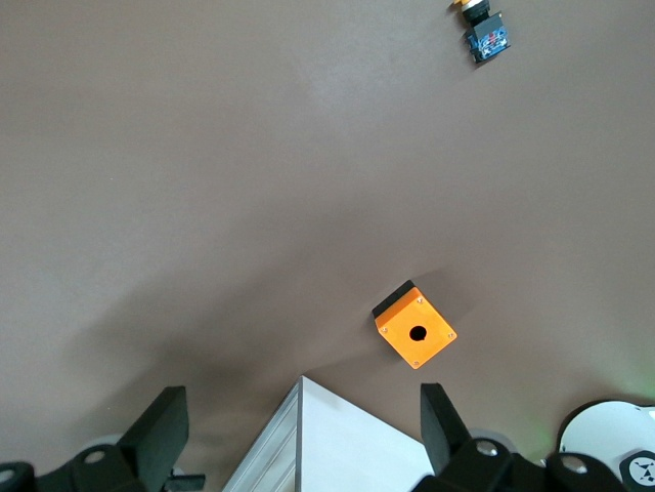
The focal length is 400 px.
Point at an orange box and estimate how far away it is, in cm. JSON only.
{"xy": [407, 322], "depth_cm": 49.7}
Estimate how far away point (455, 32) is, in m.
0.470
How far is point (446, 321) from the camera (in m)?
0.510
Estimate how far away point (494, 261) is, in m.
0.544
